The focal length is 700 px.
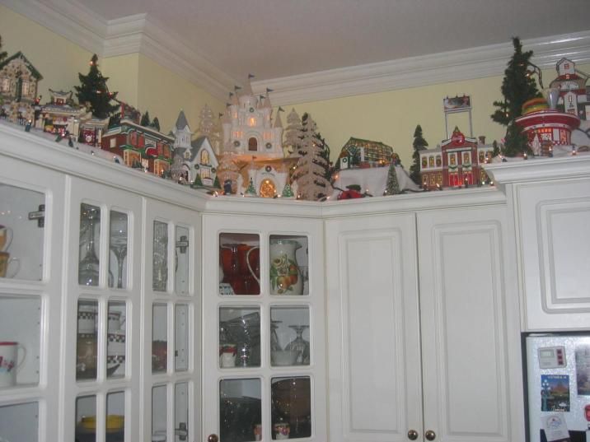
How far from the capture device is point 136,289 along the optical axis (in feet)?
7.09

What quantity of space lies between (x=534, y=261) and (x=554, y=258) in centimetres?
6

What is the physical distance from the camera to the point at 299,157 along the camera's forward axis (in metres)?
2.98

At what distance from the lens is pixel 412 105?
10.4 feet

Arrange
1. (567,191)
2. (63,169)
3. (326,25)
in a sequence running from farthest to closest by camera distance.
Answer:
(326,25) → (567,191) → (63,169)

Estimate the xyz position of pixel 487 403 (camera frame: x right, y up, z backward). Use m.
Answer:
(0.69, -0.65, -2.50)

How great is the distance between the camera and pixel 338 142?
10.8 ft

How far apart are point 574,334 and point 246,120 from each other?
4.96ft

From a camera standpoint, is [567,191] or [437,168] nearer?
[567,191]

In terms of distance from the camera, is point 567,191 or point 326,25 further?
point 326,25

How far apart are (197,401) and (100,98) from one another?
1.13 meters

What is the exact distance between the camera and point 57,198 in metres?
1.85

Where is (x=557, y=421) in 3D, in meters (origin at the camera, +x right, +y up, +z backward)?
(0.81, -0.62, -2.15)

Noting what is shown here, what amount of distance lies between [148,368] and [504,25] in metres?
1.88

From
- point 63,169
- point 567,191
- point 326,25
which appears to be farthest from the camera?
point 326,25

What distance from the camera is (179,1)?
2521 mm

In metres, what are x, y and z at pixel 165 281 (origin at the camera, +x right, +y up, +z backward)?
(-0.43, -0.20, -2.35)

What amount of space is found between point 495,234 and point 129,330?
1345 mm

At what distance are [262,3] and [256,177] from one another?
0.68 metres

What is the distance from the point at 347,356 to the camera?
106 inches

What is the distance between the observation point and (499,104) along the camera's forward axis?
2.97 metres

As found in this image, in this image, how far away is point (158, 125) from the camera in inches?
103

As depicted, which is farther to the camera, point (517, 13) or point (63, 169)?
point (517, 13)
